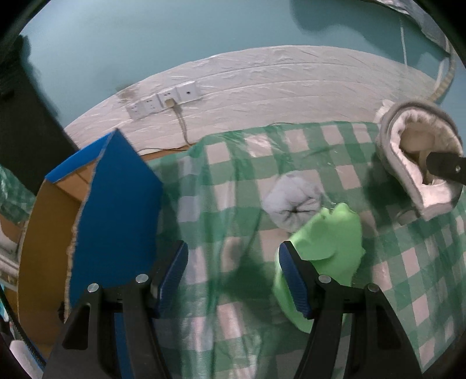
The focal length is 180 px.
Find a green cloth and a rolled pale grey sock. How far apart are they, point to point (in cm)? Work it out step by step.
Green cloth: pixel (329, 245), depth ~ 14.0 cm
Rolled pale grey sock: pixel (294, 204), depth ~ 15.2 cm
Gap across the image ~ 4.9 cm
Depth gap = 15.2 - 14.0 = 1.2 cm
Total distance = sqrt(gap across the image**2 + depth gap**2) = sqrt(4.9**2 + 1.2**2) = 5.0 cm
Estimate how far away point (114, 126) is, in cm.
69.8
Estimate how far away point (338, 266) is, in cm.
13.3
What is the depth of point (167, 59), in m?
0.470
